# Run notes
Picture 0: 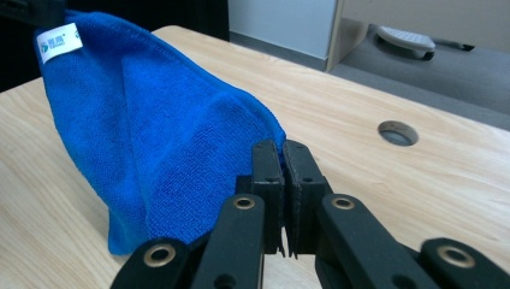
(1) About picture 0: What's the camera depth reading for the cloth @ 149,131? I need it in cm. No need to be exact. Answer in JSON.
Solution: {"value_cm": 17}
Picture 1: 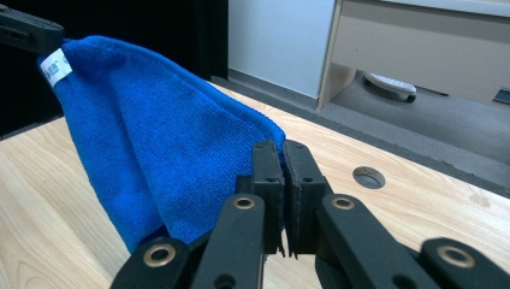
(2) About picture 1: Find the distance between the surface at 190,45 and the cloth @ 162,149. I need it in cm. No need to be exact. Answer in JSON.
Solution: {"value_cm": 167}
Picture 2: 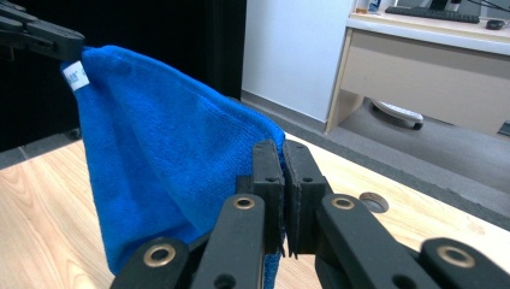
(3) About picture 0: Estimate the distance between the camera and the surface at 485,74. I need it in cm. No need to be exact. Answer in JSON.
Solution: {"value_cm": 152}
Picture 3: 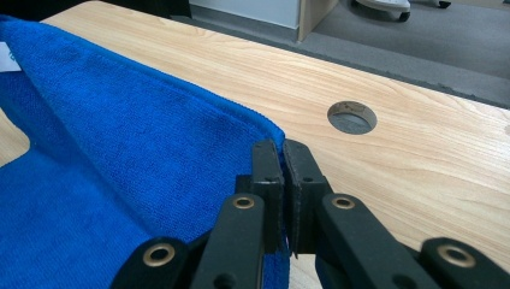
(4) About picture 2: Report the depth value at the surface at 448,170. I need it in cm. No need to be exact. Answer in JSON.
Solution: {"value_cm": 149}
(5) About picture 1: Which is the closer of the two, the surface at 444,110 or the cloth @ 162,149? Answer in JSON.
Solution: {"value": "cloth @ 162,149"}
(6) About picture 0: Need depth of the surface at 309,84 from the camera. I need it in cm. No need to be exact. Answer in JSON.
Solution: {"value_cm": 43}
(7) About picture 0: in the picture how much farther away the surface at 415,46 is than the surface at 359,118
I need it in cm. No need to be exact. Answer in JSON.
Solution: {"value_cm": 125}
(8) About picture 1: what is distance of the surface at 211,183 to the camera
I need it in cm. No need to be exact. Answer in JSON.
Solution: {"value_cm": 14}
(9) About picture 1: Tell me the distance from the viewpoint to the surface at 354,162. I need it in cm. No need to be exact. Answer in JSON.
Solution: {"value_cm": 44}
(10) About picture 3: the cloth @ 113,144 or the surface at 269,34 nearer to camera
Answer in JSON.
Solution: {"value": "cloth @ 113,144"}
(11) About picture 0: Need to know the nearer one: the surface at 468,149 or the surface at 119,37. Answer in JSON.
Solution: {"value": "surface at 119,37"}
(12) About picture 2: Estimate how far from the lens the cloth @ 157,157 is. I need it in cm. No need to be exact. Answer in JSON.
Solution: {"value_cm": 18}
